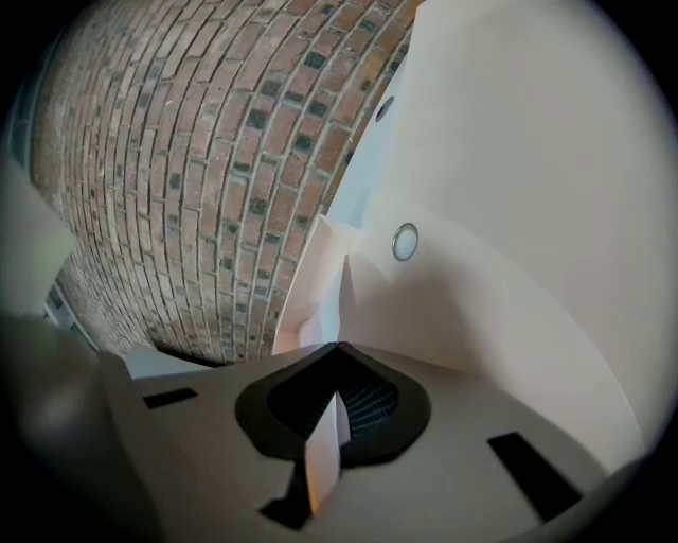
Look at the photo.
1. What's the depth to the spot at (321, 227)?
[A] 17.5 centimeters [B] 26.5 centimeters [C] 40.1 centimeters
[A]
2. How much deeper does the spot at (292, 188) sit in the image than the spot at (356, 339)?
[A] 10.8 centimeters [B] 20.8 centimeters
[B]
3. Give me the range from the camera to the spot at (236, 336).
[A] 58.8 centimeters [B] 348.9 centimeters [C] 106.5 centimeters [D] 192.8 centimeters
[A]
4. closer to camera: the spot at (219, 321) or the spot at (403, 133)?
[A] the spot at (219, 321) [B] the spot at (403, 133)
[B]
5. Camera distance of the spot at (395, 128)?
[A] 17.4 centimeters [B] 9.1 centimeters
[A]
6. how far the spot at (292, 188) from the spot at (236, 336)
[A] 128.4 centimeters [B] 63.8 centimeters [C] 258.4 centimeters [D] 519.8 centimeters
[B]
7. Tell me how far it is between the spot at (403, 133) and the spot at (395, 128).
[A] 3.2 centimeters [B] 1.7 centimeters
[A]
